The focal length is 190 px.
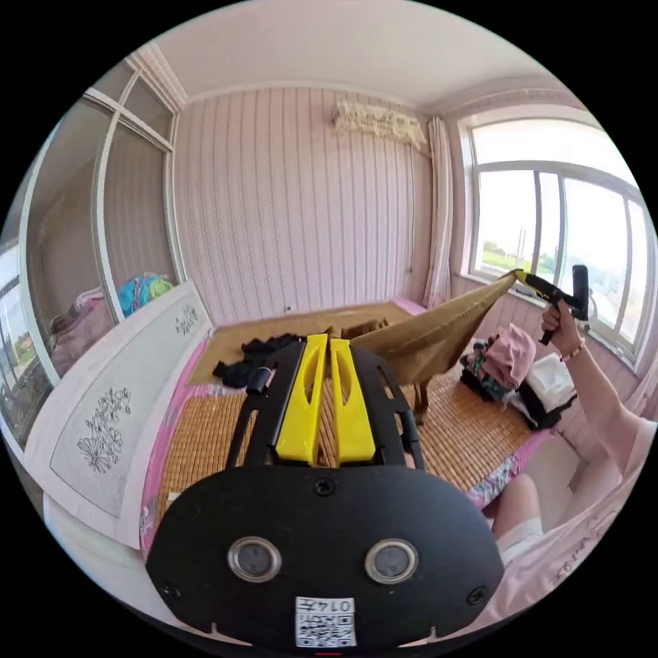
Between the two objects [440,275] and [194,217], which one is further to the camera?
[440,275]

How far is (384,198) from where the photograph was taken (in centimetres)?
201.6

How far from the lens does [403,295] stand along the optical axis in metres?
2.76

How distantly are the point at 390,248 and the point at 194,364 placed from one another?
262.5 centimetres

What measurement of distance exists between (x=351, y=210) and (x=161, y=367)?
244.7 cm

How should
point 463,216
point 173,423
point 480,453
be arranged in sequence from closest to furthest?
point 480,453
point 173,423
point 463,216

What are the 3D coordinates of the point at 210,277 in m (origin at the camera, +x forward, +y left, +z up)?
(1.932, 1.414, 0.681)

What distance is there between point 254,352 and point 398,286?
216.1 cm

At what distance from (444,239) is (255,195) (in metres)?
2.38

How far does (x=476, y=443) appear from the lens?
739 mm

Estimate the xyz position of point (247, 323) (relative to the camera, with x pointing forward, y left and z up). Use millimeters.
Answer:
(2262, 1057, 167)

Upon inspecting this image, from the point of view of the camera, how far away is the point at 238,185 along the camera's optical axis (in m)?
1.55

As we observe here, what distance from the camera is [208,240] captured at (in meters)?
1.73

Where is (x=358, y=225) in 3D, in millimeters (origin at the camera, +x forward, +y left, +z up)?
(2130, -314, 1350)

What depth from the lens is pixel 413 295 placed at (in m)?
2.82

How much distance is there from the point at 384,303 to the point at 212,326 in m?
2.30

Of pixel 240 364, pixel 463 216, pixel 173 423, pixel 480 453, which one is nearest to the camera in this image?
pixel 480 453

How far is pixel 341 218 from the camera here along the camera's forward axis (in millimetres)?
2042

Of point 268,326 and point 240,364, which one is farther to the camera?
point 268,326

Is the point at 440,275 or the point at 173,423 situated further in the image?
the point at 440,275

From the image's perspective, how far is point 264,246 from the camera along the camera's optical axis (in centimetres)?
196.4

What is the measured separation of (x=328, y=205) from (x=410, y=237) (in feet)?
3.96

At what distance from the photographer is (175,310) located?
4.622ft
